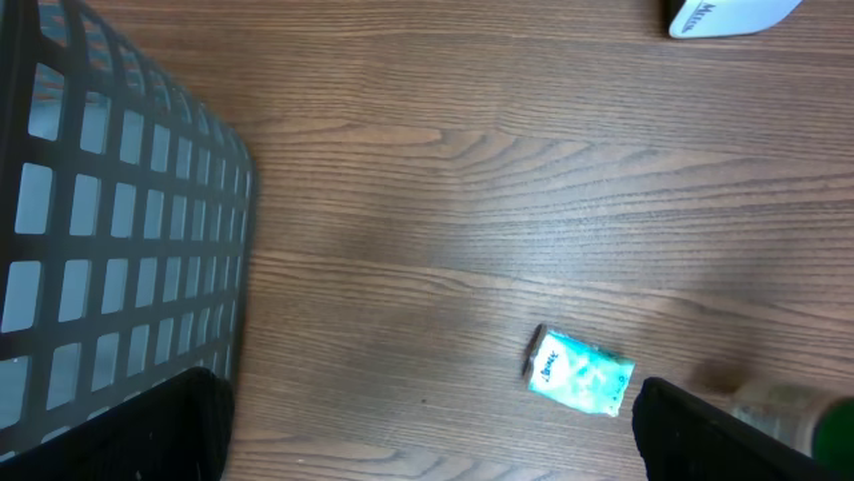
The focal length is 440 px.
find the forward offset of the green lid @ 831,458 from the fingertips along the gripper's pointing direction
9.4 centimeters
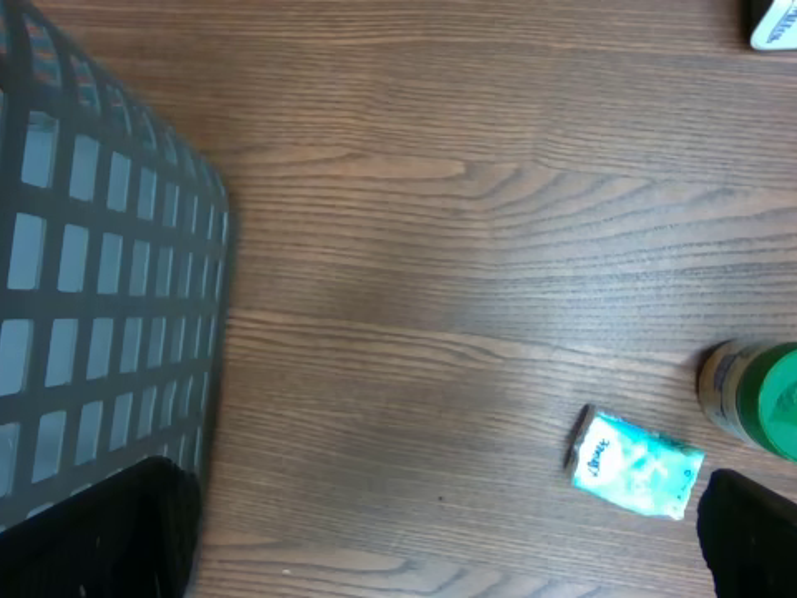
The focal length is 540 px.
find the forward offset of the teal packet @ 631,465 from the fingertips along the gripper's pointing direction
19.1 centimeters
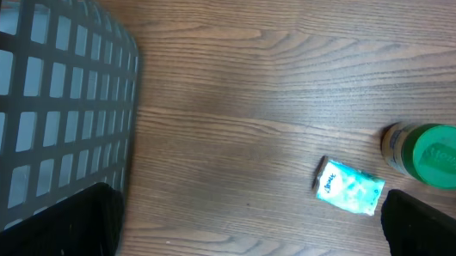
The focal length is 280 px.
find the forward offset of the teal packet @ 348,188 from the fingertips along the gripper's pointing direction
19.1 centimeters
